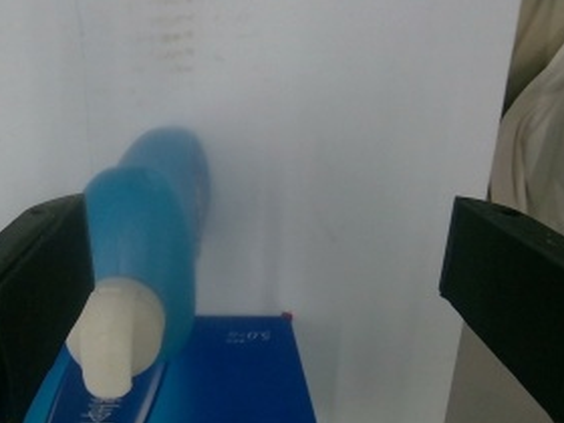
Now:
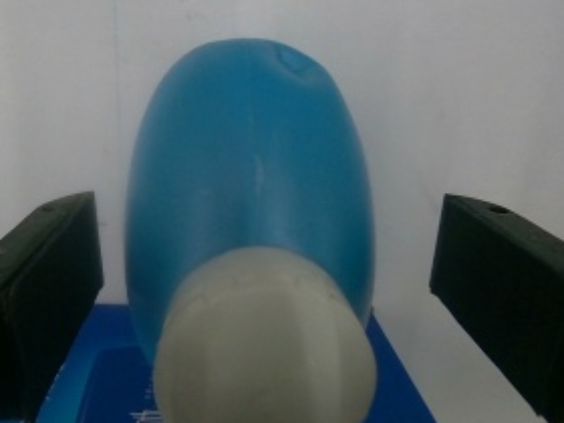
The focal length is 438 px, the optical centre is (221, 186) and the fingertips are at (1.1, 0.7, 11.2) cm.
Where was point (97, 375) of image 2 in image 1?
[65, 378]
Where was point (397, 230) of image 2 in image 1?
[306, 255]
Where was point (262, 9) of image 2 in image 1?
[191, 98]
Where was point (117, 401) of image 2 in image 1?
[74, 404]
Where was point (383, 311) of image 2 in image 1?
[300, 319]
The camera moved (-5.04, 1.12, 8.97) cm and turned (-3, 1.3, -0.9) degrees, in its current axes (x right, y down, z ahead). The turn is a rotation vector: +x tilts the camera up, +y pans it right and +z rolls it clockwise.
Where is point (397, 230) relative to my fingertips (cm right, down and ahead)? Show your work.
Match in image 1: (306, 255)
Lens distortion: small
Without the rotation = (306, 255) rotated by (3, -1.3, 0.9) degrees = (294, 233)
Parallax in x = 294 − 397 = -103 px
Pixels from centre = 294 − 221 = 73 px
Depth = (focal length × move right − pixels from centre × move ahead) ÷ parallax = (438 × (-5.04) − 73 × 8.97) ÷ (-103) = (-2207.52 − 654.81) ÷ (-103) = -2862.33 ÷ (-103) = 27.8 cm
Right of the camera = (x − centre x) × depth ÷ focal length = (397 − 221) × 27.8 ÷ 438 = 11.2 cm
Down from the camera = (y − centre y) × depth ÷ focal length = (230 − 186) × 27.8 ÷ 438 = 2.8 cm
From the fingertips = (right, down, depth) − fingertips = (11.2, 2.8, 27.8) − (1.1, 0.7, 11.2) = (10.1, 2.1, 16.6) cm
Between the fingers? no
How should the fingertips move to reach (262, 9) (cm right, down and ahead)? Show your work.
Match in image 1: (191, 98)
Lens distortion: small
Without the rotation = (191, 98) rotated by (3, -1.3, 0.9) degrees = (182, 73)
Parallax in x = 182 − 262 = -80 px
Pixels from centre = 182 − 221 = -39 px
Depth = (focal length × move right − pixels from centre × move ahead) ÷ parallax = (438 × (-5.04) − (-39) × 8.97) ÷ (-80) = (-2207.52 − (-349.83)) ÷ (-80) = -1857.69 ÷ (-80) = 23.2 cm
Right of the camera = (x − centre x) × depth ÷ focal length = (262 − 221) × 23.2 ÷ 438 = 2.2 cm
Down from the camera = (y − centre y) × depth ÷ focal length = (9 − 186) × 23.2 ÷ 438 = -9.4 cm
From the fingertips = (right, down, depth) − fingertips = (2.2, -9.4, 23.2) − (1.1, 0.7, 11.2) = (1.1, -10.1, 12.0) cm
Between the fingers? no
